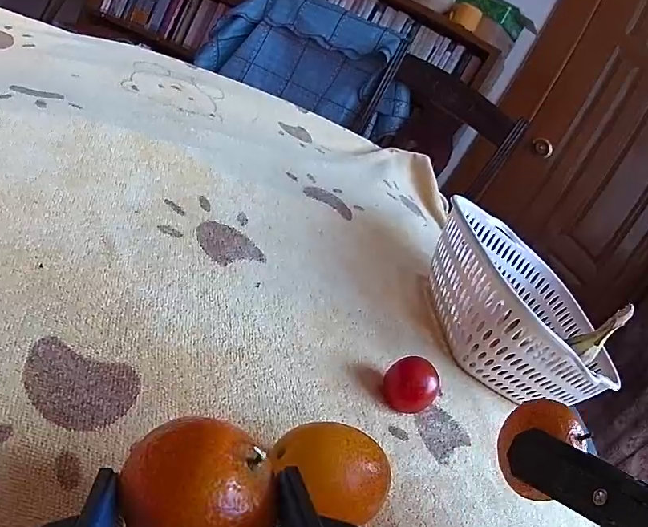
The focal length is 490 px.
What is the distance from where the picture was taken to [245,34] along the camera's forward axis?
141.3cm

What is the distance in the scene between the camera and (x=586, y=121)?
144.9 centimetres

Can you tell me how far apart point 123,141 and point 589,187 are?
1.597 metres

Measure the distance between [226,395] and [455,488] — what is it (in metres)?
0.129

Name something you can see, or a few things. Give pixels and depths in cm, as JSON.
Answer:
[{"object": "basket", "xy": [508, 307], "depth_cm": 28.1}]

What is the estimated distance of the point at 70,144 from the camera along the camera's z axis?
0.262 metres

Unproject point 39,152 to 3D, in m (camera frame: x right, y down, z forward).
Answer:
(-0.154, -0.069, 0.241)

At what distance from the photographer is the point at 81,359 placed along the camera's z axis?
0.159 meters

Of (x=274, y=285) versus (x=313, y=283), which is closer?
(x=274, y=285)

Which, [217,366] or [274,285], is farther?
[274,285]

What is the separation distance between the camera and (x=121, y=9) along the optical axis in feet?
5.940

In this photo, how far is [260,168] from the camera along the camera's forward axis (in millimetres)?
382

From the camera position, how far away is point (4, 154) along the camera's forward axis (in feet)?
0.738

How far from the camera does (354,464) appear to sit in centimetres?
15.4

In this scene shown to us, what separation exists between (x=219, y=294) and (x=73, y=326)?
8.1cm

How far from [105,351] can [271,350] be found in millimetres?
81

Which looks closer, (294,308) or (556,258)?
(294,308)

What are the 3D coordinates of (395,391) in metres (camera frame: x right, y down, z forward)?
(0.038, 0.062, 0.242)
